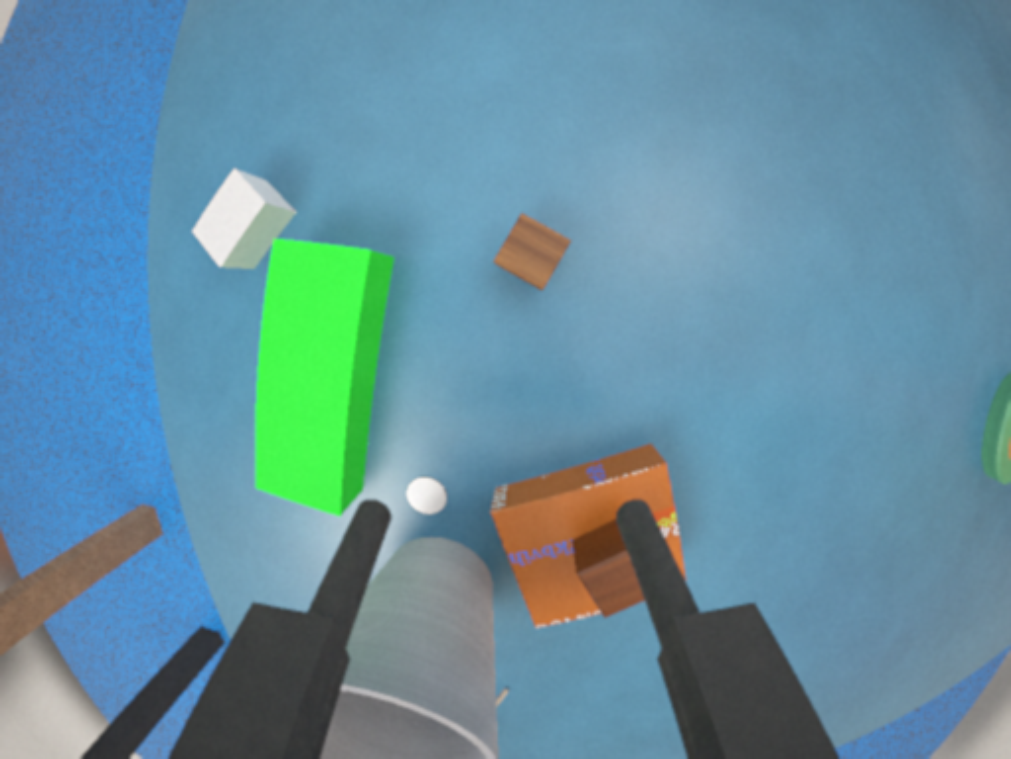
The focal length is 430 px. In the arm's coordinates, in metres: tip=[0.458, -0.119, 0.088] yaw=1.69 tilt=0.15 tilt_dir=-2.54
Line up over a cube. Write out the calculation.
Cube: at (607, 570)
Going straight down, the gripper lands at: (514, 444)
Offset right in the picture: about 0.039 m
Offset up in the picture: about -0.032 m
Picture right, in the arm's axes = (cos(yaw), sin(yaw)) = (cos(1.69), sin(1.69)) = (-0.119, 0.993)
Picture up, in the arm's axes = (-sin(yaw), cos(yaw)) = (-0.993, -0.119)
Move = offset right * picture right + offset up * picture up = 0.039 * (-0.119, 0.993) + (-0.032) * (-0.993, -0.119) = (0.027, 0.043) m
Target = tip + move = (0.458, -0.119) + (0.027, 0.043) = (0.485, -0.076) m
Distance to move = sqrt(0.027^2 + 0.043^2) = 0.051 m
Already lined up (within 0.02 m)? 0.051 >= 0.02, so no
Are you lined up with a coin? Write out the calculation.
Coin: at (427, 495)
Going straight down, the gripper lands at: (514, 444)
Offset right in the picture: about -0.043 m
Offset up in the picture: about -0.028 m
Picture right, in the arm's axes = (cos(yaw), sin(yaw)) = (cos(1.69), sin(1.69)) = (-0.119, 0.993)
Picture up, in the arm's axes = (-sin(yaw), cos(yaw)) = (-0.993, -0.119)
Move = offset right * picture right + offset up * picture up = -0.043 * (-0.119, 0.993) + (-0.028) * (-0.993, -0.119) = (0.033, -0.039) m
Target = tip + move = (0.458, -0.119) + (0.033, -0.039) = (0.491, -0.158) m
Distance to move = sqrt(0.033^2 + (-0.039)^2) = 0.051 m
Lined up (within 0.02 m)? 0.051 >= 0.02, so no
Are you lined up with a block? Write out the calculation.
Block: at (532, 252)
Going straight down, the gripper lands at: (514, 444)
Offset right in the picture: about 0.008 m
Offset up in the picture: about 0.086 m
Picture right, in the arm's axes = (cos(yaw), sin(yaw)) = (cos(1.69), sin(1.69)) = (-0.119, 0.993)
Picture up, in the arm's axes = (-sin(yaw), cos(yaw)) = (-0.993, -0.119)
Move = offset right * picture right + offset up * picture up = 0.008 * (-0.119, 0.993) + 0.086 * (-0.993, -0.119) = (-0.086, -0.002) m
Target = tip + move = (0.458, -0.119) + (-0.086, -0.002) = (0.372, -0.121) m
Distance to move = sqrt((-0.086)^2 + (-0.002)^2) = 0.086 m
Lined up (within 0.02 m)? 0.086 >= 0.02, so no
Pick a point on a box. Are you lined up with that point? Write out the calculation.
Box: at (571, 512)
Going straight down, the gripper lands at: (514, 444)
Offset right in the picture: about 0.027 m
Offset up in the picture: about -0.021 m
Picture right, in the arm's axes = (cos(yaw), sin(yaw)) = (cos(1.69), sin(1.69)) = (-0.119, 0.993)
Picture up, in the arm's axes = (-sin(yaw), cos(yaw)) = (-0.993, -0.119)
Move = offset right * picture right + offset up * picture up = 0.027 * (-0.119, 0.993) + (-0.021) * (-0.993, -0.119) = (0.018, 0.029) m
Target = tip + move = (0.458, -0.119) + (0.018, 0.029) = (0.476, -0.090) m
Distance to move = sqrt(0.018^2 + 0.029^2) = 0.034 m
Lined up (within 0.02 m)? 0.034 >= 0.02, so no
